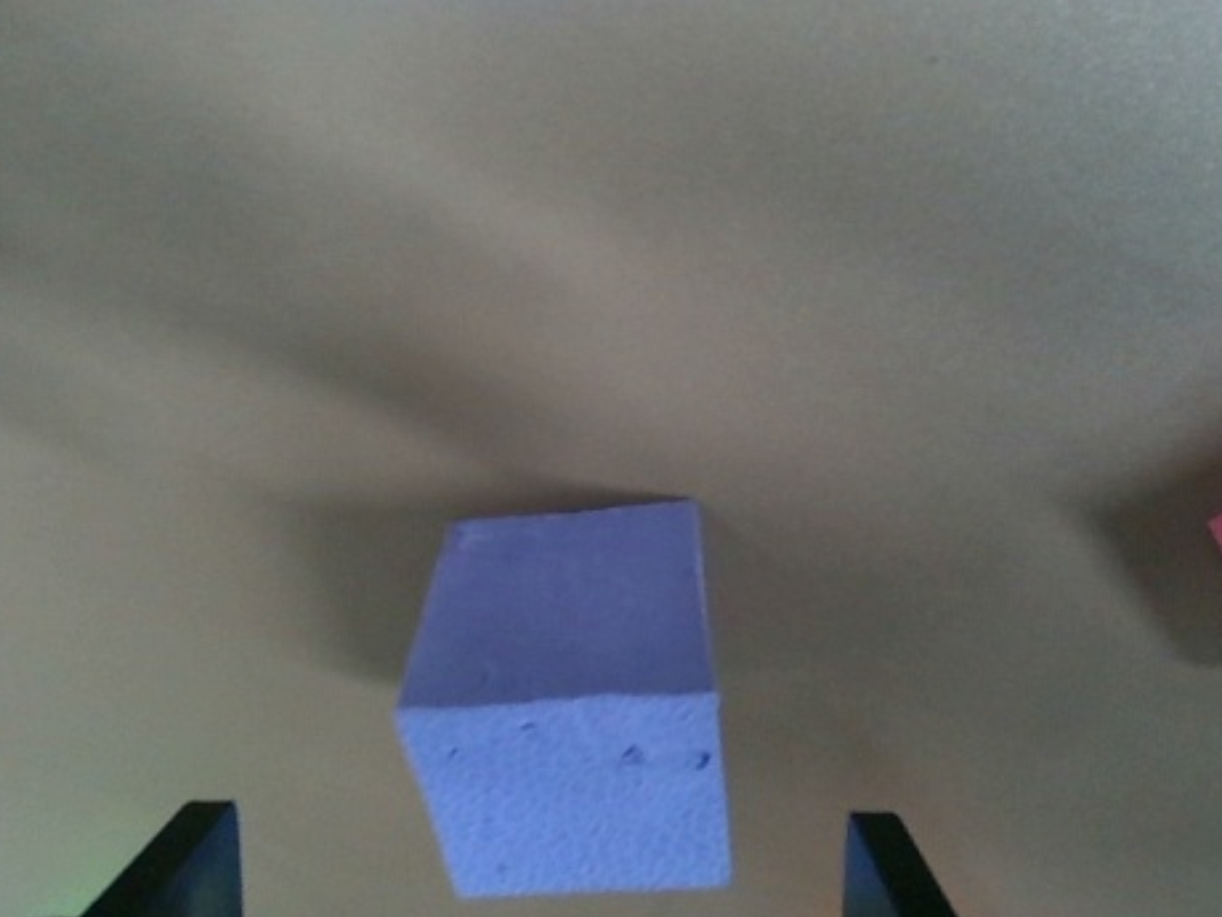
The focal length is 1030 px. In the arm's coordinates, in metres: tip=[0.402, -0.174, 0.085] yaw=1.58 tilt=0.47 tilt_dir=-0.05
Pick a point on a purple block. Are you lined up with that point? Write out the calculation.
Purple block: at (556, 713)
Going straight down, the gripper lands at: (560, 677)
Gap right in the image ~ -0.001 m
Gap up in the image ~ -0.002 m
Image right, in the arm's axes = (cos(yaw), sin(yaw)) = (cos(1.58), sin(1.58)) = (-0.009, 1.000)
Image up, in the arm's axes = (-sin(yaw), cos(yaw)) = (-1.000, -0.009)
Move = gap right * image right + gap up * image up = -0.001 * (-0.009, 1.000) + (-0.002) * (-1.000, -0.009) = (0.002, -0.001) m
Target = tip + move = (0.402, -0.174) + (0.002, -0.001) = (0.404, -0.175) m
Length of the move = sqrt(0.002**2 + (-0.001)**2) = 0.002 m
Lined up (within 0.02 m)? 0.002 < 0.02, so yes
